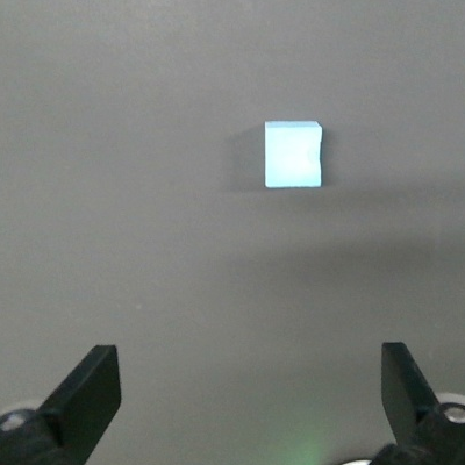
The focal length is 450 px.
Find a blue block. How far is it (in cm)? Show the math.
Location: (291, 142)
Endpoints: (265, 154), (319, 154)
Size in pixels = 319 − 265 = 54 px
Actual size ≈ 5.5 cm
Depth = focal length × actual size / size in pixels = 450 × 5.5 / 54 = 45.8 cm
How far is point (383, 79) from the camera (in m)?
0.501
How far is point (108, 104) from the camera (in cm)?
50.4
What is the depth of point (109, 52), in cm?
48.9
